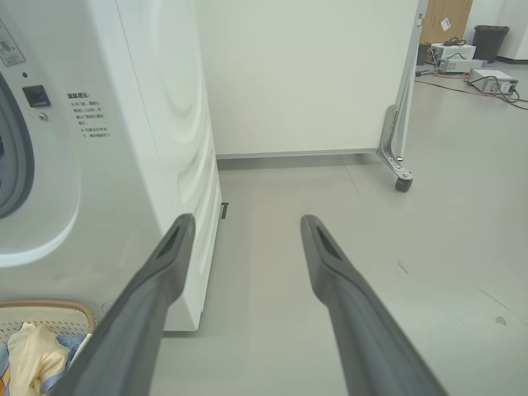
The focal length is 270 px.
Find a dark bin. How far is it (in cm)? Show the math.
Position in the image: (490, 34)
Edge pixels: (473, 41), (501, 45)
Size in pixels = sqrt((501 - 473)^2 + (45 - 41)^2) = 28 px
Actual size ≈ 22.7 cm
Depth = focal length * actual size / size in pixels = 270 * 22.7 / 28 = 218.9 cm
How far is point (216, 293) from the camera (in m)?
0.598
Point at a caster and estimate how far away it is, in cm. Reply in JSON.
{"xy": [402, 186], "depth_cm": 83.5}
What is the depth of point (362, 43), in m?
0.757
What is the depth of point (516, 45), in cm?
208.9
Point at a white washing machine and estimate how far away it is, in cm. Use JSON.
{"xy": [50, 154], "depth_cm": 30.9}
